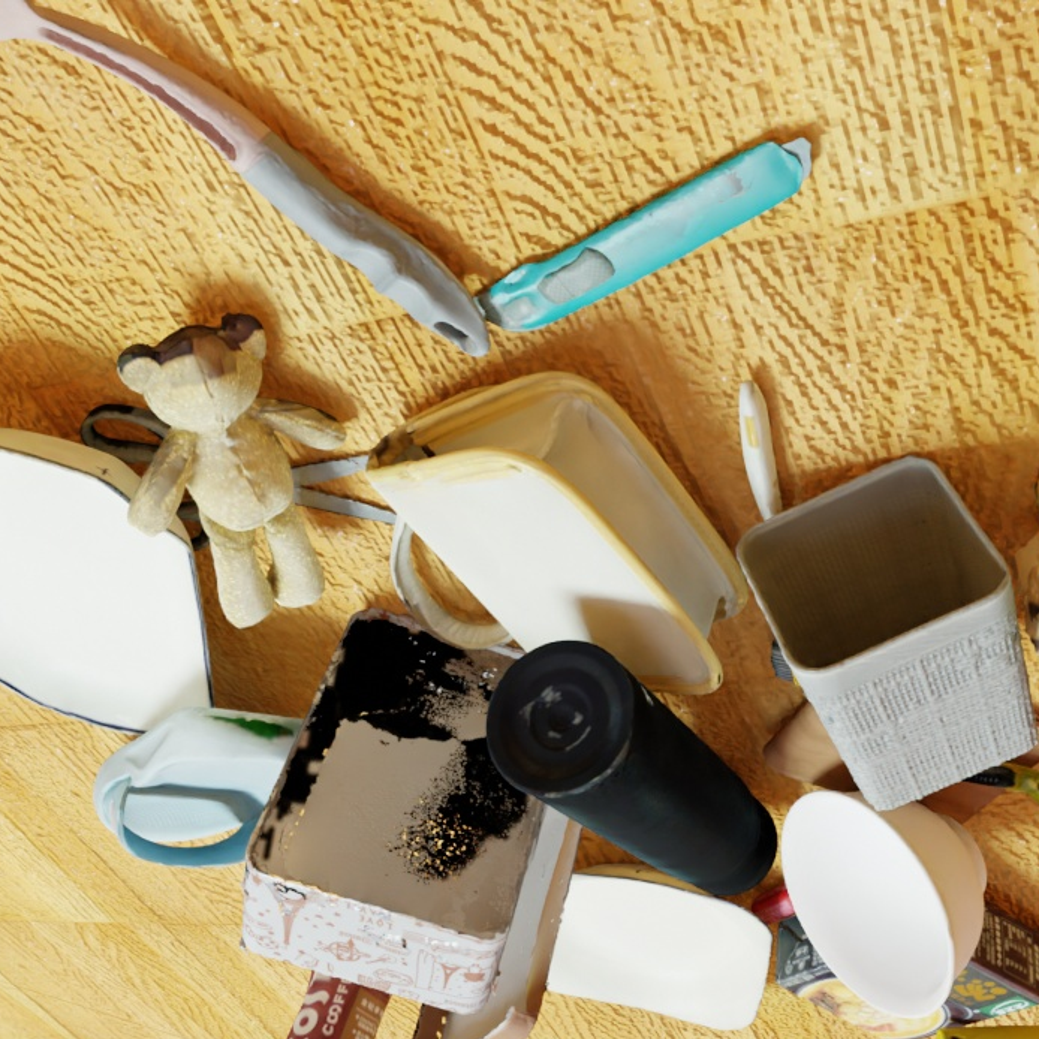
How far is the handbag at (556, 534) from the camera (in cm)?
63.7
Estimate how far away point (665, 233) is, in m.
0.52
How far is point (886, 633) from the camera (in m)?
0.54
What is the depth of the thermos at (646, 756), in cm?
67.1
